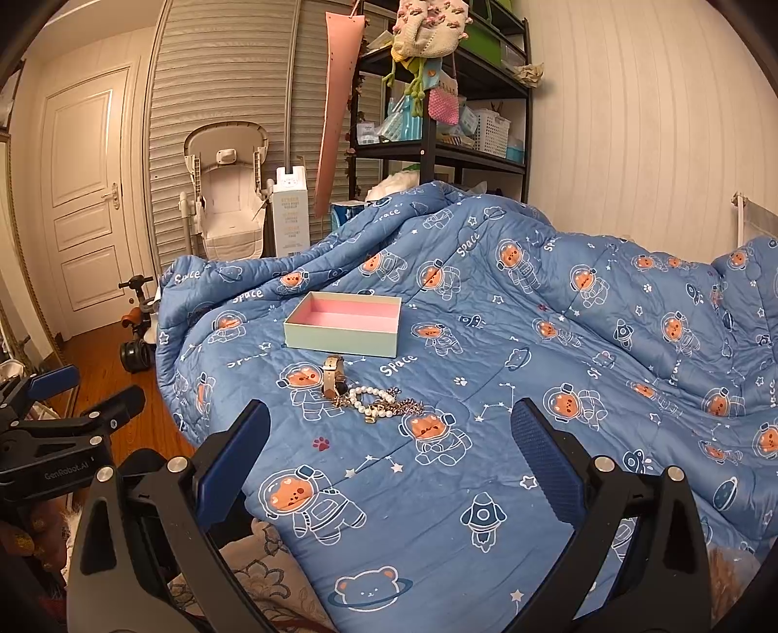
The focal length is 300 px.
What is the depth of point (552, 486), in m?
0.072
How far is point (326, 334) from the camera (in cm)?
49.8
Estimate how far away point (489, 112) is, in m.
1.054
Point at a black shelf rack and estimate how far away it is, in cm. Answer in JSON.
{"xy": [479, 80], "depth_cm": 107.7}
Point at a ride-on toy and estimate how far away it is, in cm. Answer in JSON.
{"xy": [136, 354], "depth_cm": 114.7}
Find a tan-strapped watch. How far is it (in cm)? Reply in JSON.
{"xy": [333, 365], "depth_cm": 40.4}
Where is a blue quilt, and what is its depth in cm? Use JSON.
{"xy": [412, 522], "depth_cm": 24.2}
